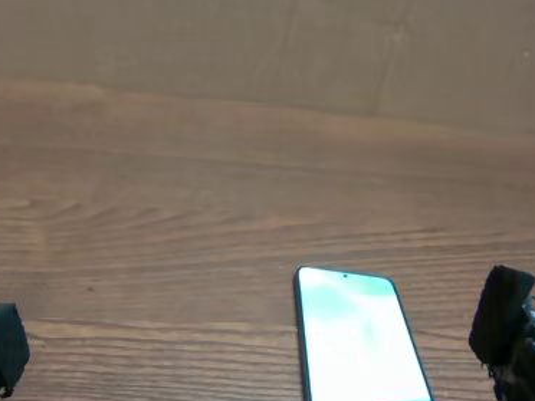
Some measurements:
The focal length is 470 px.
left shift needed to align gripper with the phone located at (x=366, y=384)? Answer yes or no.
no
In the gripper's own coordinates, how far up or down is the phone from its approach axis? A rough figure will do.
down: 0.16 m
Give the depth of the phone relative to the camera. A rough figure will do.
about 0.27 m
